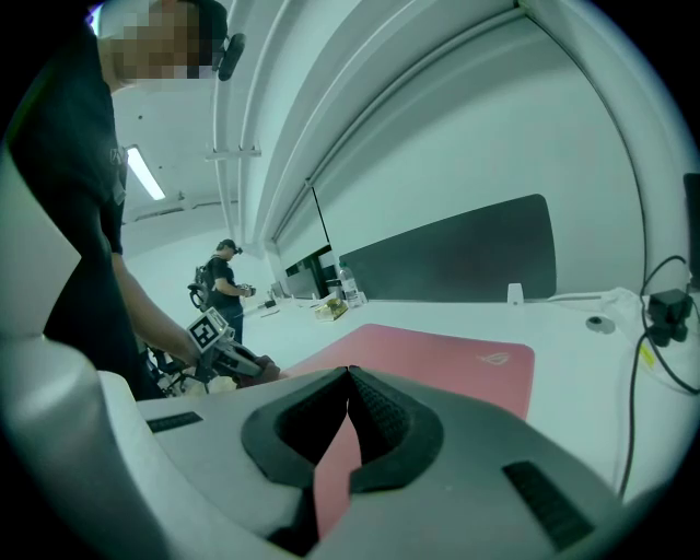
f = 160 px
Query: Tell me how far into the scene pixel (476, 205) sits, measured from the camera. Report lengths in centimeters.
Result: 50.6 cm
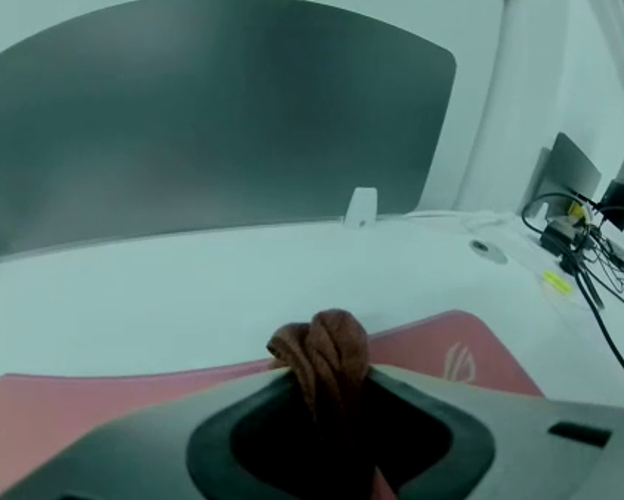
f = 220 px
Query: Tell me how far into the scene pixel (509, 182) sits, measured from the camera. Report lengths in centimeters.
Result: 50.1 cm
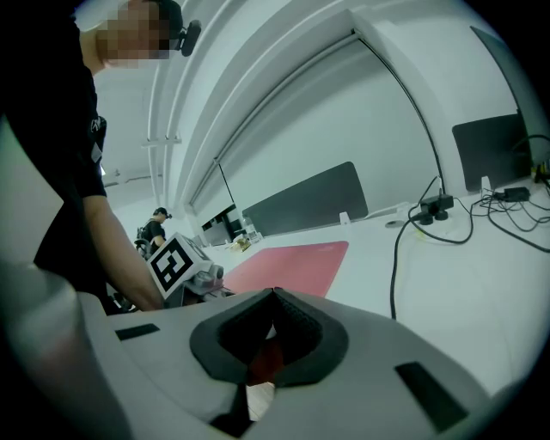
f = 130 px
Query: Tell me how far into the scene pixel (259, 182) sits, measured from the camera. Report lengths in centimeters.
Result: 116.0 cm
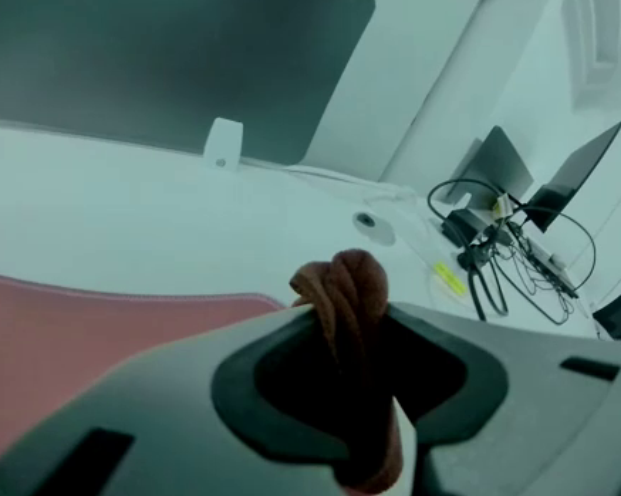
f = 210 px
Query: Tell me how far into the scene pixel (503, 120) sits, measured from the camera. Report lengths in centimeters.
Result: 38.8 cm
